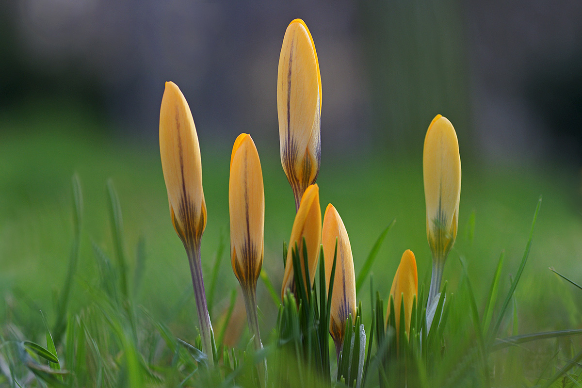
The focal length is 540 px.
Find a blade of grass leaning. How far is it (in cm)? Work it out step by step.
Location: (72, 260)
Edge pixels: (59, 341), (78, 176)
Size in pixels = √((78 - 59)² + (341 - 176)²) = 166 px
Real size ≈ 4.0 cm
Depth = focal length · real size / size in pixels = 540 · 4.0 / 166 = 13.0 cm
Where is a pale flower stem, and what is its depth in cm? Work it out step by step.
Location: (201, 300)
Edge pixels: (192, 247), (210, 363)
Size in pixels = √((210 - 192)² + (363 - 247)²) = 117 px
Real size ≈ 2.3 cm
Depth = focal length · real size / size in pixels = 540 · 2.3 / 117 = 10.6 cm
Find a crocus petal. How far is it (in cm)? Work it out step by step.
Location: (299, 107)
Edge pixels: (298, 18), (298, 207)
Size in pixels = 207 - 18 = 189 px
Real size ≈ 3.8 cm
Depth = focal length · real size / size in pixels = 540 · 3.8 / 189 = 10.9 cm
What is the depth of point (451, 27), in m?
0.09
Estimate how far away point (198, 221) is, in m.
0.11
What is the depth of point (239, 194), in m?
0.10
